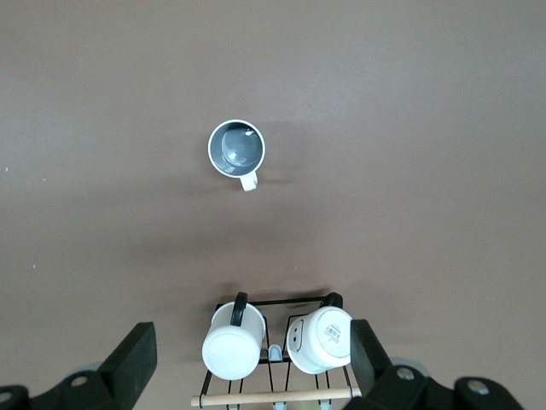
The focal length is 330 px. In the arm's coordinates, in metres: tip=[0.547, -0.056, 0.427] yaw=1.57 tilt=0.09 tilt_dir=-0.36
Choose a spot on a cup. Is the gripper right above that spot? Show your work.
Cup: pixel (232, 345)
Going straight down, the gripper lands at: (274, 191)
Error right in the image ≈ -0.061 m
Error up in the image ≈ -0.205 m
Image right, in the arm's axes = (cos(yaw), sin(yaw)) = (cos(1.57), sin(1.57)) = (0.001, 1.000)
Image up, in the arm's axes = (-sin(yaw), cos(yaw)) = (-1.000, 0.001)
Move = error right · image right + error up · image up = -0.061 · (0.001, 1.000) + (-0.205) · (-1.000, 0.001) = (0.205, -0.061) m
New position = tip + move = (0.547, -0.056) + (0.205, -0.061) = (0.752, -0.117) m
Length of the move = √(0.205² + (-0.061)²) = 0.214 m
Lined up (within 0.02 m)? 0.214 ≥ 0.02, so no
